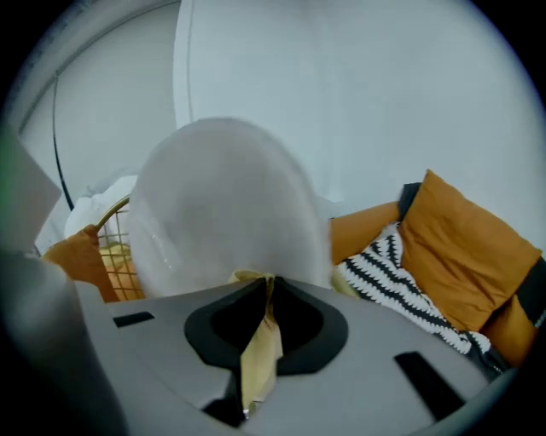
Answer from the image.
* **more remote of the surface at (375, 298) and the surface at (368, 118):** the surface at (368, 118)
* **Euclidean distance the surface at (271, 126) to the surface at (348, 178):** 649 mm
* **spatial distance the surface at (375, 298) to the surface at (269, 113):** 1084 mm
* **the surface at (271, 126) depth estimate:** 771 mm
